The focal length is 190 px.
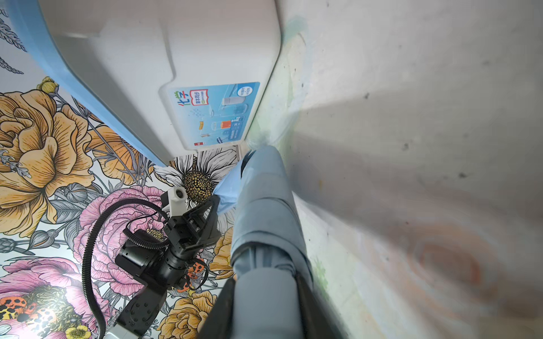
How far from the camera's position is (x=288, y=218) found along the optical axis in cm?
11.5

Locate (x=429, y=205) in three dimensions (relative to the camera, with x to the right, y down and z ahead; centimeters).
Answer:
(7.0, 1.1, 8.1)

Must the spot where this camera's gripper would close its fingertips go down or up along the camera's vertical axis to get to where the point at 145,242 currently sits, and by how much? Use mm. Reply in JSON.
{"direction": "down", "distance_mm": 73}

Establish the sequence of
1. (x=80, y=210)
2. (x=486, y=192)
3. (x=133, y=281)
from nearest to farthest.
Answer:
(x=486, y=192) < (x=80, y=210) < (x=133, y=281)

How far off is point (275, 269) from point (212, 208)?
32.2 centimetres

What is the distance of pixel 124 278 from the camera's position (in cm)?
59.7

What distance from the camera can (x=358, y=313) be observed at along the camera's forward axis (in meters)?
0.139

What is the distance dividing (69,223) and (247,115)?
61.0cm

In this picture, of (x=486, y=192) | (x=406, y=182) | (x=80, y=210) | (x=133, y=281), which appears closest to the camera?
(x=486, y=192)

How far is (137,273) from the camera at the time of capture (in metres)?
0.380

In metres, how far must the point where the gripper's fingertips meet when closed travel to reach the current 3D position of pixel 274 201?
0.045

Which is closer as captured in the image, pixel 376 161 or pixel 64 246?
pixel 376 161

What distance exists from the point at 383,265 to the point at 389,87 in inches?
3.56

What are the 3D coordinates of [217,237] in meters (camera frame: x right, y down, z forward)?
(-0.105, 0.119, 0.401)

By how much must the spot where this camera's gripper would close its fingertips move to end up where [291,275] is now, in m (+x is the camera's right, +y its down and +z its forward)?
(0.010, -0.009, -0.010)

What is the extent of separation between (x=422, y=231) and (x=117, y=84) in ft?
0.768

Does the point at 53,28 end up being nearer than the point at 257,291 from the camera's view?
No

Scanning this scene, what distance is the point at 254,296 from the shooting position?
74 mm

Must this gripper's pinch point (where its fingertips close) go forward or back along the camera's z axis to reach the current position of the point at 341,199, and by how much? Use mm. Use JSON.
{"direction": "forward", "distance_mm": 42}

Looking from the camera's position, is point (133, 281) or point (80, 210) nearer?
point (80, 210)

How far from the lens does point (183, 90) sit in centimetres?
20.0

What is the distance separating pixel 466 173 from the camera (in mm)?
68

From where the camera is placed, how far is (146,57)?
14.9 cm

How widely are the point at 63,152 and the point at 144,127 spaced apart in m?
0.454

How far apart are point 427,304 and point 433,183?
0.055 meters

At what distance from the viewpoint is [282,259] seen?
9.2 centimetres

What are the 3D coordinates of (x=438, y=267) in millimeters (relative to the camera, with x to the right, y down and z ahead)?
(74, 36, 82)
